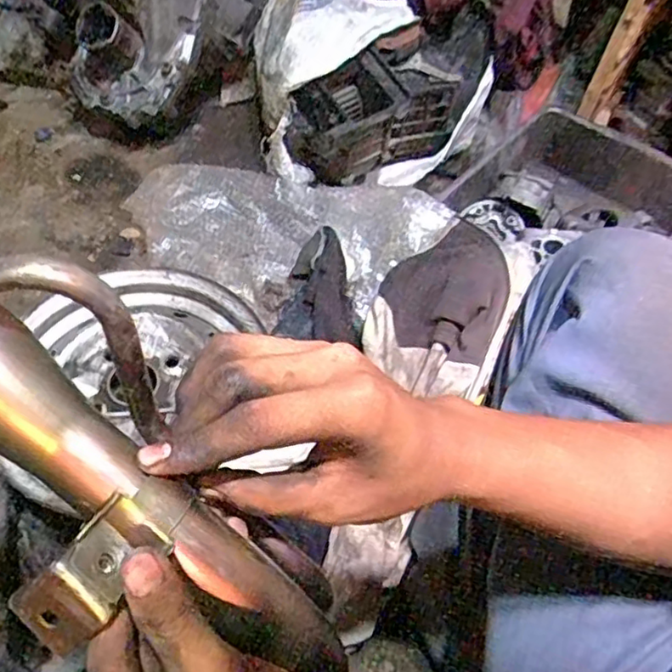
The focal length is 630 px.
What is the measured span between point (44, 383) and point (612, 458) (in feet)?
0.95

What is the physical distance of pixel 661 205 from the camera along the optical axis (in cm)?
107.2

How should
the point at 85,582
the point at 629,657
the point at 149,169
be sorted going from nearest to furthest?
the point at 85,582, the point at 629,657, the point at 149,169

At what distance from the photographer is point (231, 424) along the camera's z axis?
246mm

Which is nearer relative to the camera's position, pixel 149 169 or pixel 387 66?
pixel 387 66

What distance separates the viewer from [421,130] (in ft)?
3.68

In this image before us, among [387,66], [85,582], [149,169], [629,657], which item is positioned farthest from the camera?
[149,169]

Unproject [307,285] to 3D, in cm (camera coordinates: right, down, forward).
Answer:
(-5.0, -8.0, 101.0)

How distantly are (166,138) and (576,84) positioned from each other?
2.581 ft

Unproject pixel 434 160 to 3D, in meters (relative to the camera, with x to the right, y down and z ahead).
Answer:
(0.169, -0.314, 1.164)

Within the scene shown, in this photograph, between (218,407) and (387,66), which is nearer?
(218,407)

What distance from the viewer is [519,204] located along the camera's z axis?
1.06m

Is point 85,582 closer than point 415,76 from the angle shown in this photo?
Yes

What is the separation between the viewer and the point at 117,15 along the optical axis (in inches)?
39.70

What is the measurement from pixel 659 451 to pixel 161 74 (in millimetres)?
992

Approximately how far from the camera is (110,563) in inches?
9.18

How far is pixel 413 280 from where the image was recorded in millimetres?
918

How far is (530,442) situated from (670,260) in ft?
0.75

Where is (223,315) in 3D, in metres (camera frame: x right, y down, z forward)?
(-0.161, -0.029, 0.872)

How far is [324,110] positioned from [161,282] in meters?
0.39

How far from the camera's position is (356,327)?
991 millimetres

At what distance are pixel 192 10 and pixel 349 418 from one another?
3.356 ft

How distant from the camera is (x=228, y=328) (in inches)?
34.66
